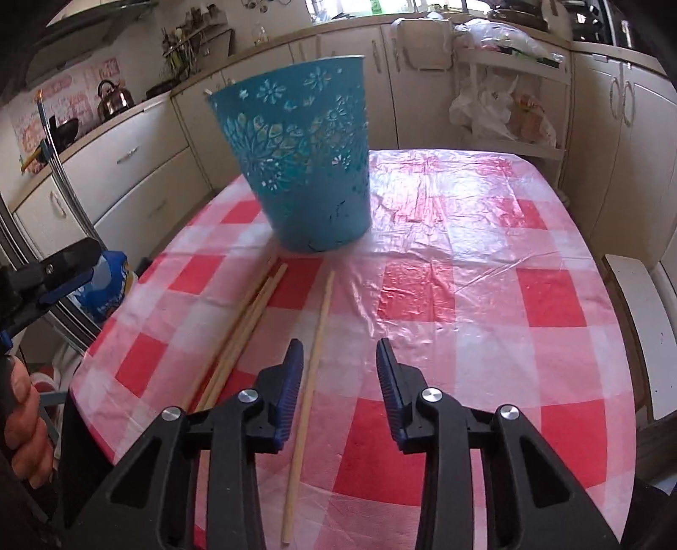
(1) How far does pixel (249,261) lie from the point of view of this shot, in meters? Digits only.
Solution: 0.246
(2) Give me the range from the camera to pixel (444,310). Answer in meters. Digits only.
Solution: 0.168
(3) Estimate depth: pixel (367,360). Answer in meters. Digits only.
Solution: 0.155
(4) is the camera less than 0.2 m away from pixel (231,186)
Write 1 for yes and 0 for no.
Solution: 0
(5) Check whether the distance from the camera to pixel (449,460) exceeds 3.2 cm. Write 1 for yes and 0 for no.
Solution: 1
